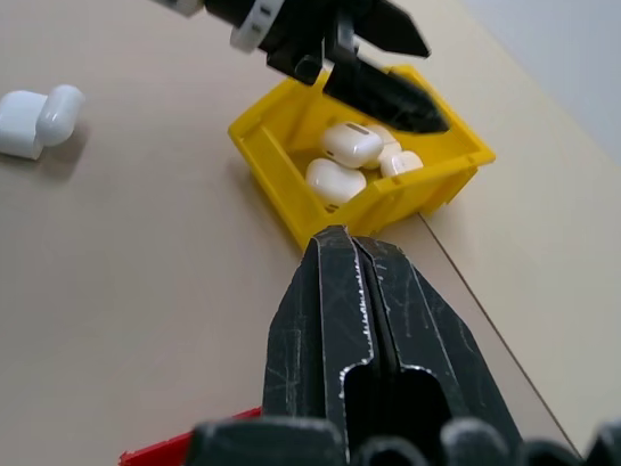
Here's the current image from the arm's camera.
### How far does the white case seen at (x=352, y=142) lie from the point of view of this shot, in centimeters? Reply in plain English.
The estimated depth of the white case seen at (x=352, y=142) from the camera is 37.6 centimeters.

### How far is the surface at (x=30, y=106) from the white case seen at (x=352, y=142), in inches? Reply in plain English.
The surface at (x=30, y=106) and the white case seen at (x=352, y=142) are 9.3 inches apart.

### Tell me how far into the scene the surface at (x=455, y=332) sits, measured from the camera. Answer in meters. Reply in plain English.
The surface at (x=455, y=332) sits 0.065 meters from the camera.

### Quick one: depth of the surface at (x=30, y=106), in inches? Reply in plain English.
The range from the camera to the surface at (x=30, y=106) is 11.8 inches.

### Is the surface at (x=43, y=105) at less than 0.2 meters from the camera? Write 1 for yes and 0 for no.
0

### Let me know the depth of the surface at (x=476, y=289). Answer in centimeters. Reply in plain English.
The surface at (x=476, y=289) appears at a camera distance of 38.2 centimeters.

